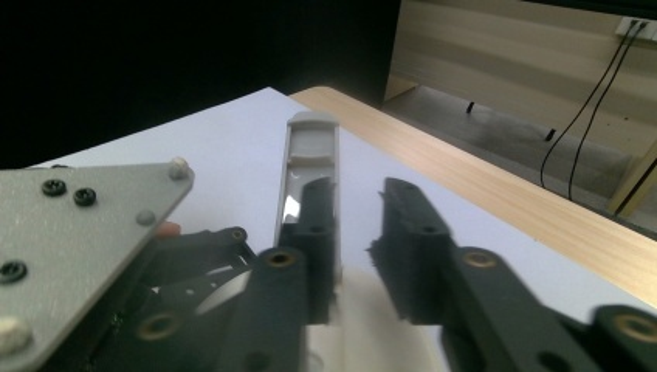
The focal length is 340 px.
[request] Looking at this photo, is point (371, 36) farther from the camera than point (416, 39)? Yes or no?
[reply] no
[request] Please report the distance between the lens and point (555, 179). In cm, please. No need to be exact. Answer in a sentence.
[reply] It's 138 cm away.
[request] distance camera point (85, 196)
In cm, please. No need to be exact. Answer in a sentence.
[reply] It's roughly 8 cm from the lens.
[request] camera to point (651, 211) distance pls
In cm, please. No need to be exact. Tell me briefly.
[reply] About 124 cm.
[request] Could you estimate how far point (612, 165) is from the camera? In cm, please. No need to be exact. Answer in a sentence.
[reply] That's 145 cm.
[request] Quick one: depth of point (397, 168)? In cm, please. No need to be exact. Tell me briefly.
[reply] Depth: 35 cm.
